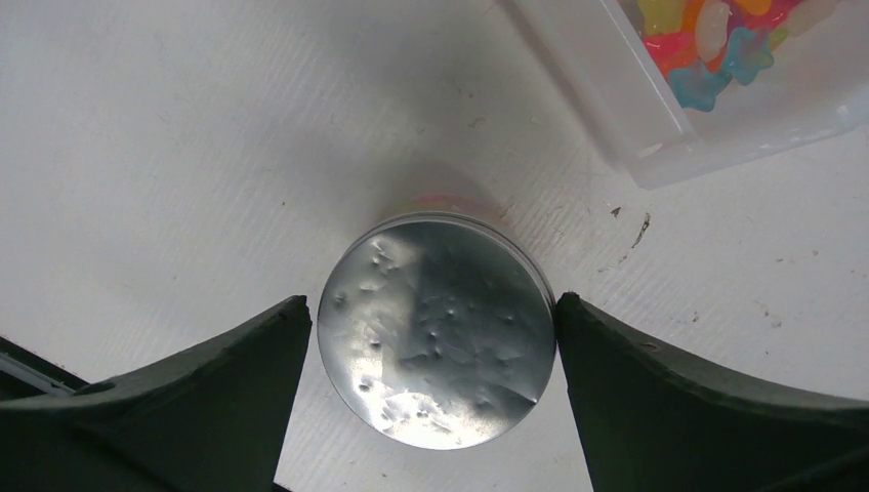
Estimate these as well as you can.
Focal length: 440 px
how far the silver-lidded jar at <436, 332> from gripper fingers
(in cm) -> The silver-lidded jar at <436, 332> is 1.0 cm away.
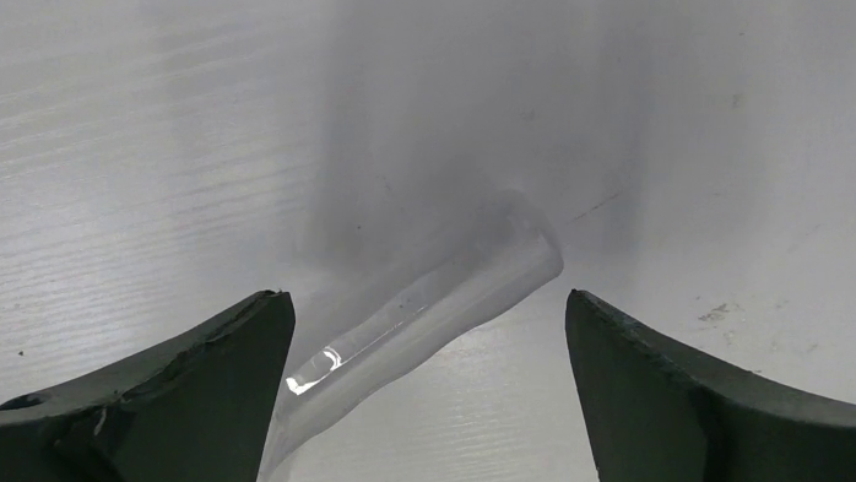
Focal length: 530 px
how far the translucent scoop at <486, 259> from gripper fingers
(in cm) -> The translucent scoop at <486, 259> is 3.0 cm away.
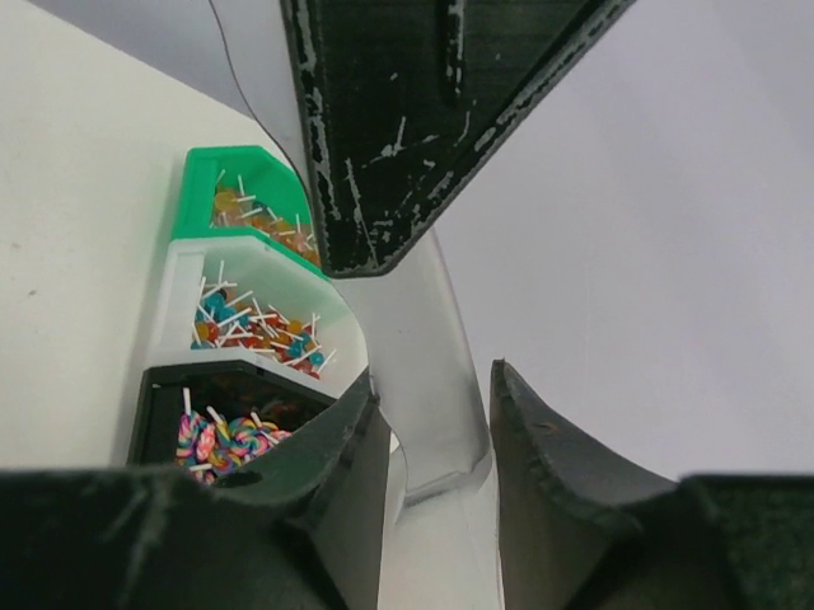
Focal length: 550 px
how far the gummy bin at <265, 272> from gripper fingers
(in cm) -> The gummy bin at <265, 272> is 37.5 cm away.
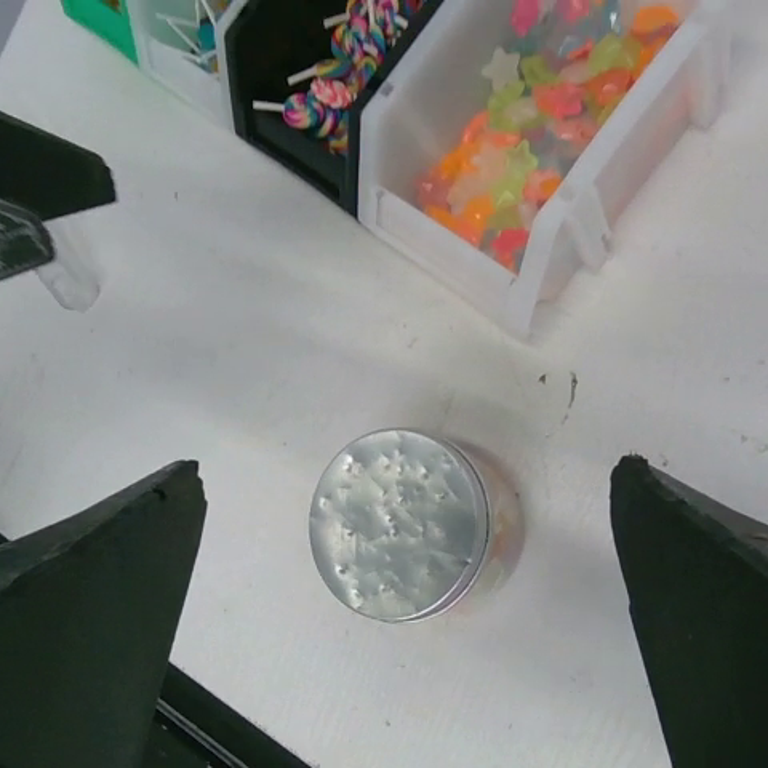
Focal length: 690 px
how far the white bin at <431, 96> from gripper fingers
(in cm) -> The white bin at <431, 96> is 26.6 cm away.
